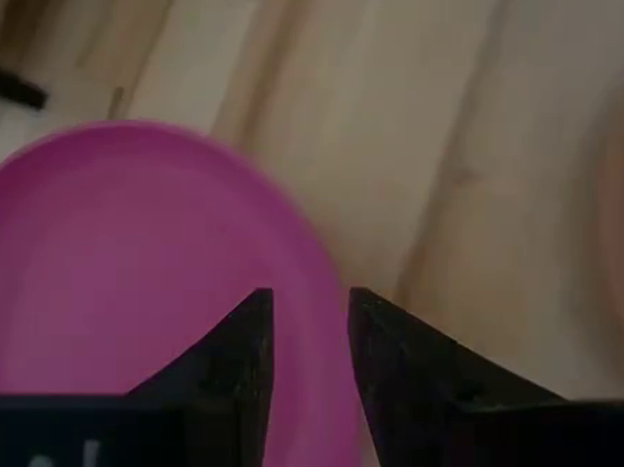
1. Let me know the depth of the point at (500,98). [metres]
0.177 metres
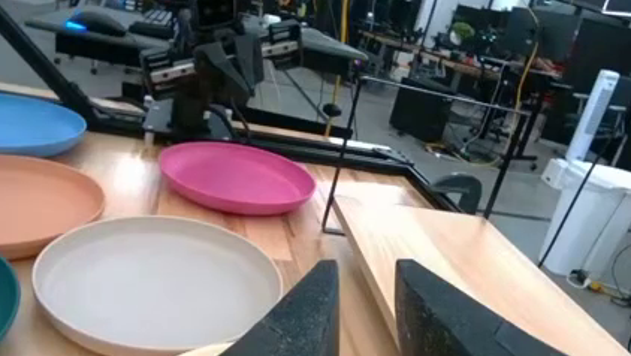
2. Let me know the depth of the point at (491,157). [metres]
5.580 metres
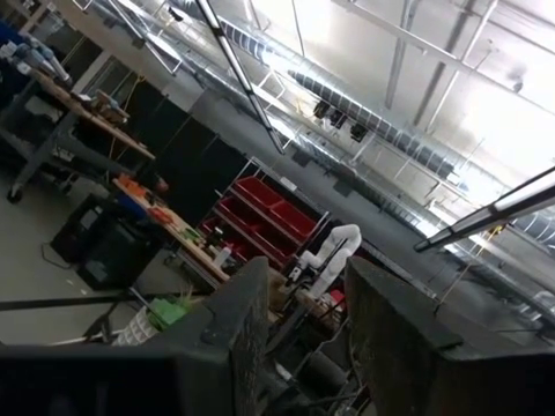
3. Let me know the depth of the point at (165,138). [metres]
5.286 metres
